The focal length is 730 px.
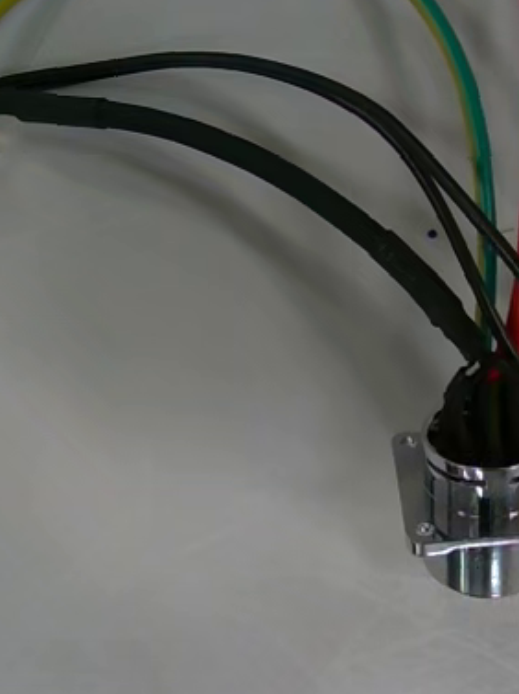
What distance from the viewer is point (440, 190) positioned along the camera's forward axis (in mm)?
138

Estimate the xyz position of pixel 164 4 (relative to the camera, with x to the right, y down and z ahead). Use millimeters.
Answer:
(-18, -66, 145)

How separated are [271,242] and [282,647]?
3.62 inches

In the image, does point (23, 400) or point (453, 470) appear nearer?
point (453, 470)

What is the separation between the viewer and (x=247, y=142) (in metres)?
0.140

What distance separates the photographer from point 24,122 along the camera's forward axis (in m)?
0.155

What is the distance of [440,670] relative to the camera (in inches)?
6.16

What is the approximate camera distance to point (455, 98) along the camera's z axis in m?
0.137

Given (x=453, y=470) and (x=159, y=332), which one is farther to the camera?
(x=159, y=332)

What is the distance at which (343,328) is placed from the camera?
149 millimetres

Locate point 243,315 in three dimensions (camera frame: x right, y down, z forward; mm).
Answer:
(-3, -6, 152)

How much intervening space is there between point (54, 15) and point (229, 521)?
0.364ft

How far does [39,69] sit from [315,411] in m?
0.090

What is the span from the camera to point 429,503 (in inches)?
5.37

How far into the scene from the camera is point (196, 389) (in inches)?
6.19

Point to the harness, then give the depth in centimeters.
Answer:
(490, 523), 13.1 centimeters

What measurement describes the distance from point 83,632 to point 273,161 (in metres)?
0.118
